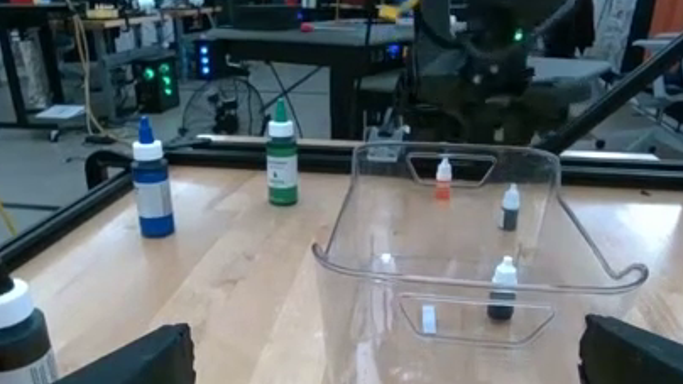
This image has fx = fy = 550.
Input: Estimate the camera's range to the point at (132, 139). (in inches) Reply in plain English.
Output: The camera is 144.6 in from the point at (132, 139).
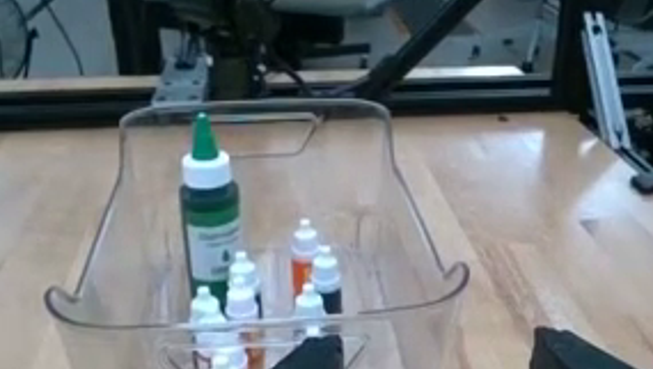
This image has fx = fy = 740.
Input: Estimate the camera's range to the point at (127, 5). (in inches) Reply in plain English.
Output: The camera is 43.5 in from the point at (127, 5).
